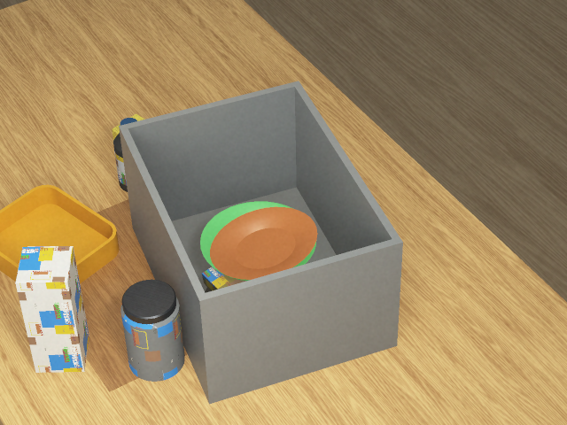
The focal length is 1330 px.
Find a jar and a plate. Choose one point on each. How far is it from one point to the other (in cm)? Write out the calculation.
Jar: pixel (152, 330), depth: about 188.3 cm
Plate: pixel (263, 243), depth: about 203.7 cm
Offset in the image plane: about 19.6 cm
Depth offset = 203.7 - 188.3 = 15.4 cm
Total distance = sqrt(offset in the image plane^2 + depth offset^2) = sqrt(19.6^2 + 15.4^2) = 24.9 cm
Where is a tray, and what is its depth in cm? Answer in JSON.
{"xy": [55, 227], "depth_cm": 220.9}
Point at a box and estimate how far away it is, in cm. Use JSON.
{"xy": [53, 308], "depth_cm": 188.7}
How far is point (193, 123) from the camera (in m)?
2.094
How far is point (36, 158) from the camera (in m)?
2.343
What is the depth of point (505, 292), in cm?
208.4
